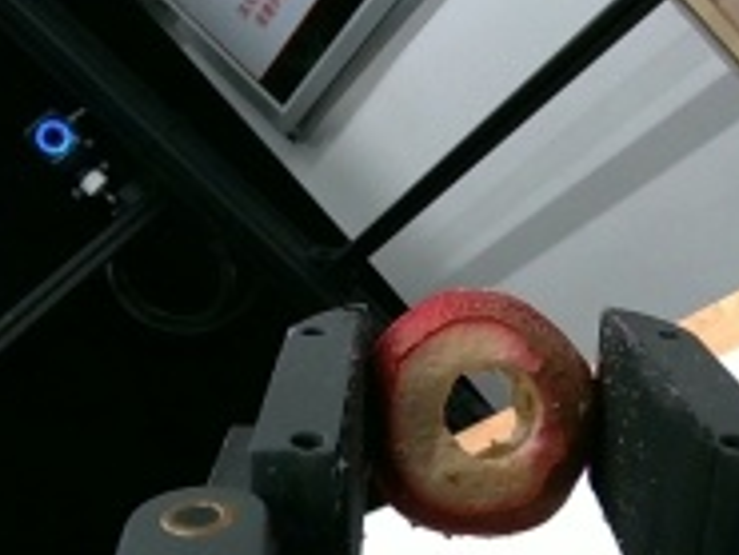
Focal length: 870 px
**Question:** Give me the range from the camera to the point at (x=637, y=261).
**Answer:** Its depth is about 1.71 m.

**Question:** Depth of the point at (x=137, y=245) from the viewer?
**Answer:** The depth is 1.66 m.

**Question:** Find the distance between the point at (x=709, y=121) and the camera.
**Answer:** About 1.51 m.

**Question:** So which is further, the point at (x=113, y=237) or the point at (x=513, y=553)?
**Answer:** the point at (x=113, y=237)

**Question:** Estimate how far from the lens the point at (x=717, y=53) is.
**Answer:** Looks like 1.45 m.

